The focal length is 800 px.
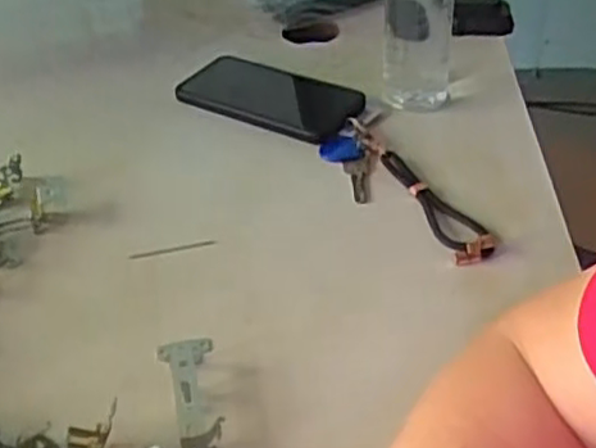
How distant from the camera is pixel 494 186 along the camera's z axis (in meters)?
0.63

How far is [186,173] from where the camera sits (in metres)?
0.67

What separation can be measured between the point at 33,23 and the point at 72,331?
0.36 meters

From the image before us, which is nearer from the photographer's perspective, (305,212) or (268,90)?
(305,212)

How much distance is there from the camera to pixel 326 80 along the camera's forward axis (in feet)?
2.48

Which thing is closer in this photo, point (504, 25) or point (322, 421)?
point (322, 421)

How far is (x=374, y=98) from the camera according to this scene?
72.5cm

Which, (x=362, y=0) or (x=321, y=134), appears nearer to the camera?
(x=321, y=134)

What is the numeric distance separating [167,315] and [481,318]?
203mm

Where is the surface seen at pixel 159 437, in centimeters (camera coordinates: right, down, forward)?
(-7.9, 12.2, 45.9)

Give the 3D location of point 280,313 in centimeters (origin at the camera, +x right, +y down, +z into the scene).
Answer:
(-1.2, 5.9, 52.7)

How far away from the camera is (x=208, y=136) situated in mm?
714

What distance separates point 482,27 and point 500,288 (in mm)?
408

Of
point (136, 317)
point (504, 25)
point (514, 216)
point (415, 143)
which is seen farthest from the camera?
point (504, 25)

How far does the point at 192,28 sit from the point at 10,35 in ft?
0.62

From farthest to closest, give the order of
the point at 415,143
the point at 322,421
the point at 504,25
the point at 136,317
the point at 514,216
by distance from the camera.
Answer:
1. the point at 504,25
2. the point at 415,143
3. the point at 514,216
4. the point at 136,317
5. the point at 322,421

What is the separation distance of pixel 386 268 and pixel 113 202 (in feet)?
0.73

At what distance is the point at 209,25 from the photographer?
85.8 cm

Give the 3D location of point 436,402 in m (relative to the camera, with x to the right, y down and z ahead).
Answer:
(0.063, 0.082, 0.369)

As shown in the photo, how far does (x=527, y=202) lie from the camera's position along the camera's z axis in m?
0.61

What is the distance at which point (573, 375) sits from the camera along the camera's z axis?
1.153 ft

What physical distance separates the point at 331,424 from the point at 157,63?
18.16 inches

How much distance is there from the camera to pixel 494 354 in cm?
38.3
